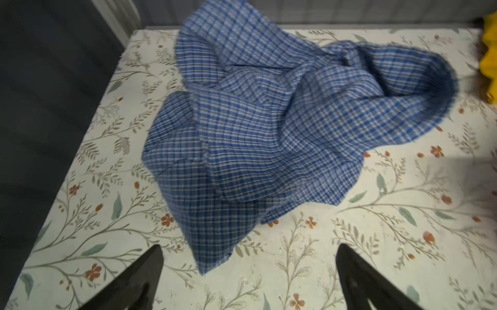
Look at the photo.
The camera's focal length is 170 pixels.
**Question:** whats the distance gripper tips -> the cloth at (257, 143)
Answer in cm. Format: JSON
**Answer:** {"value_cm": 11.4}

